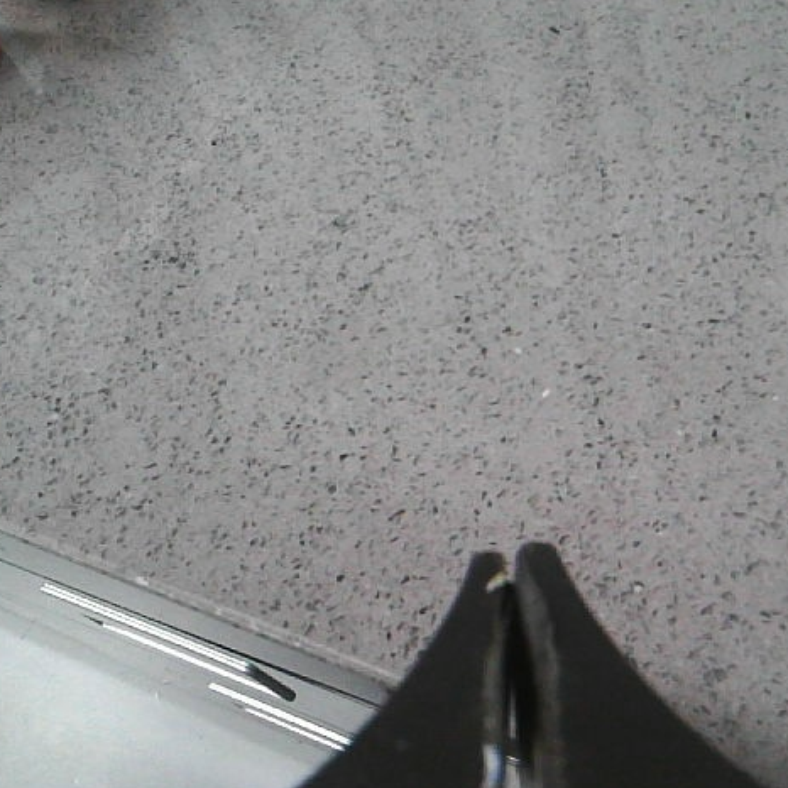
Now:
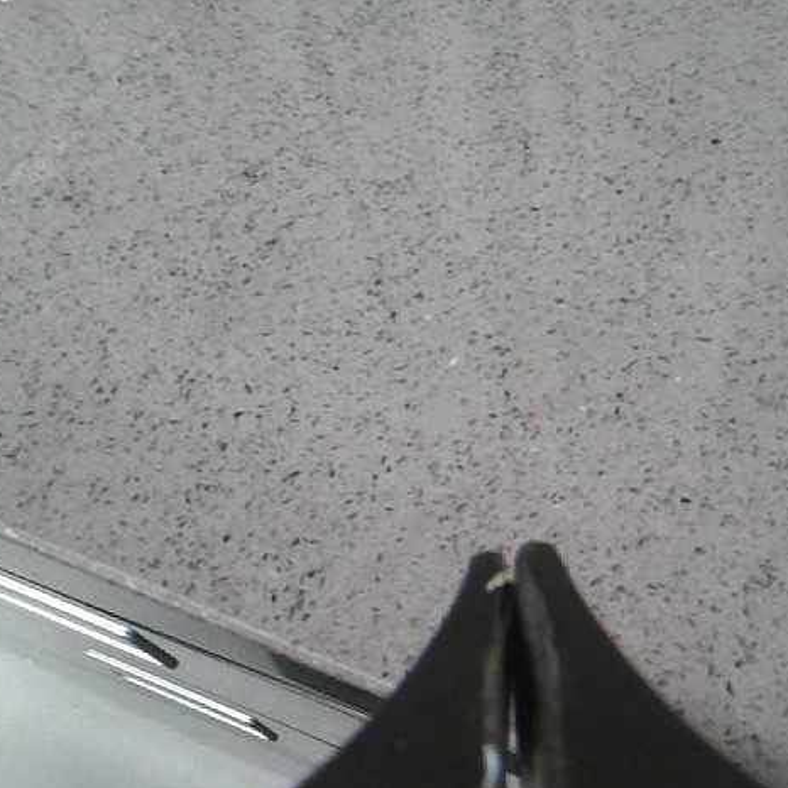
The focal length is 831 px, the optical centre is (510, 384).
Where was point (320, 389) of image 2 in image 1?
[419, 428]
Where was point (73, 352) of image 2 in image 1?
[188, 405]
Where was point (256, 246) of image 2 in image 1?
[349, 292]
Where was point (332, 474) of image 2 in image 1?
[435, 511]
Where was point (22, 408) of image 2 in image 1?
[145, 461]
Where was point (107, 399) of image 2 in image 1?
[222, 449]
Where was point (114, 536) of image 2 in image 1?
[236, 581]
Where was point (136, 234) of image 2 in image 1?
[238, 289]
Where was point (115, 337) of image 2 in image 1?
[226, 388]
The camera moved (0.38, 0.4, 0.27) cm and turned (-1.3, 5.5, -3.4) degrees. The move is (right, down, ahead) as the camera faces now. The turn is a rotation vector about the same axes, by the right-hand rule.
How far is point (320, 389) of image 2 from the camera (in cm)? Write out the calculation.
Match in image 1: (419, 428)
Lens distortion: small
Corrected for the turn = (419, 428) rotated by (1.3, -5.5, 3.4) degrees = (335, 402)
Shift in x = 335 - 320 = 15 px
Pixels from centre = 335 - 510 = -175 px
Depth = (focal length * move right - pixels from centre * move ahead) / shift = (831 * 0.38 - (-175) * 0.27) / 15 = (315.78 - (-47.25)) / 15 = 363.03 / 15 = 24.2 cm
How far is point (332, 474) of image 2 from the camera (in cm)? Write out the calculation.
Match in image 1: (435, 511)
Lens distortion: small
Corrected for the turn = (435, 511) rotated by (1.3, -5.5, 3.4) degrees = (347, 486)
Shift in x = 347 - 332 = 15 px
Pixels from centre = 347 - 510 = -163 px
Depth = (focal length * move right - pixels from centre * move ahead) / shift = (831 * 0.38 - (-163) * 0.27) / 15 = (315.78 - (-44.01)) / 15 = 359.79 / 15 = 24.0 cm
